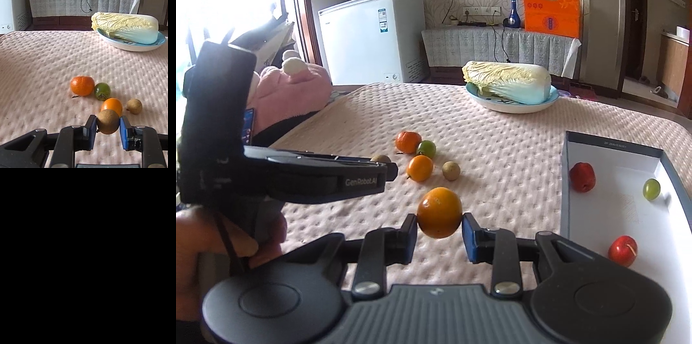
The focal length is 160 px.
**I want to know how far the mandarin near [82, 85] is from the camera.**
approx. 0.256 meters

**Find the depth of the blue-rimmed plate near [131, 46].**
approx. 0.381 meters

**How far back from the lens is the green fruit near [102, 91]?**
approx. 0.255 meters

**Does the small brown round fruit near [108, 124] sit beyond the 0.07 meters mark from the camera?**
yes

